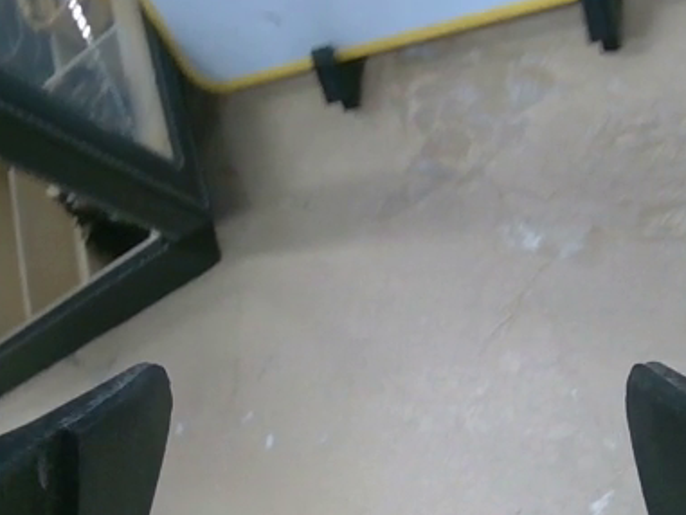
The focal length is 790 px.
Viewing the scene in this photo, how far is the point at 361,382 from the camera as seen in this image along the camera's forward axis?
412 mm

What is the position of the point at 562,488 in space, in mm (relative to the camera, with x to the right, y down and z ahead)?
(98, 104, 339)

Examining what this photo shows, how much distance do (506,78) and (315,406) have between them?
0.201m

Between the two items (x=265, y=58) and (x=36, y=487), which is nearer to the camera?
(x=36, y=487)

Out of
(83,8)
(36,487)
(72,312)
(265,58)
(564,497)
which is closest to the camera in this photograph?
(36,487)

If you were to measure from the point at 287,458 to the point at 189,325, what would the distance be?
114 millimetres

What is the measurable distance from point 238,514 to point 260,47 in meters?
0.266

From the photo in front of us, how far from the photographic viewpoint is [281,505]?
0.424m

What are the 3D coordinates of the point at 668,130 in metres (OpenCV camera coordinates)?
(0.149, -0.058, 0.350)

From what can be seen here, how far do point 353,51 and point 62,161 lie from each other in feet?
0.541

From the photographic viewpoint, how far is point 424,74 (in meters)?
0.435

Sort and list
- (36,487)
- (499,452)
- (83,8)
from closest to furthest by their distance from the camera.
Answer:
1. (36,487)
2. (499,452)
3. (83,8)

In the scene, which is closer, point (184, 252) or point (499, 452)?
point (499, 452)

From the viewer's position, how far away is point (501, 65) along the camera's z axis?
16.05 inches

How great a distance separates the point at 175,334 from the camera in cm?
49.9

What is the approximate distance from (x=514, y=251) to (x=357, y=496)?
14.9 centimetres

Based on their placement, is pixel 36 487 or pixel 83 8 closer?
pixel 36 487

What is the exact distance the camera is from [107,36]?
52.3cm

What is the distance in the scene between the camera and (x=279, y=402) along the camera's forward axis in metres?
0.440

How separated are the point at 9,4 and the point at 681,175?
46.8 centimetres

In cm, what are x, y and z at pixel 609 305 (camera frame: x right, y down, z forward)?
(12.1, 2.2, 34.6)

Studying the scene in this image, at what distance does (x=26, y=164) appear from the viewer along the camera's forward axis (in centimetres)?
35.9

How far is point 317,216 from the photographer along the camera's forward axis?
456 mm
